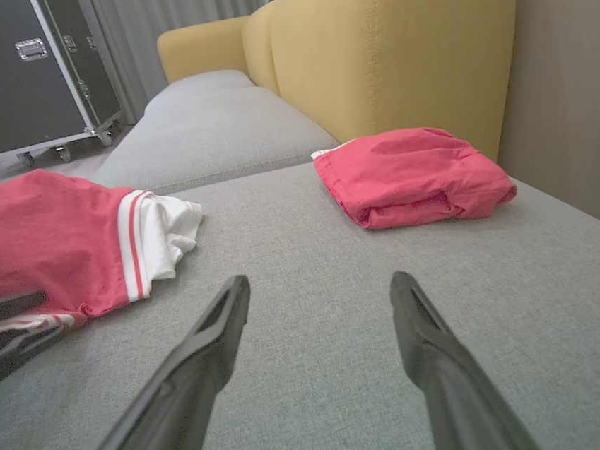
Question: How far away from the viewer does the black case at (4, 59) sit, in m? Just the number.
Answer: 2.15

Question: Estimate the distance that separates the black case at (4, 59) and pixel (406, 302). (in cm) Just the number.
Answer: 291

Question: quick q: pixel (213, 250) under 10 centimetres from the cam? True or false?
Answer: False.

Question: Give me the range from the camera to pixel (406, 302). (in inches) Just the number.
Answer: 4

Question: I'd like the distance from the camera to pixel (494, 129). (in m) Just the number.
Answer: 0.70

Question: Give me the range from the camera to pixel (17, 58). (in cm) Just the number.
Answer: 217

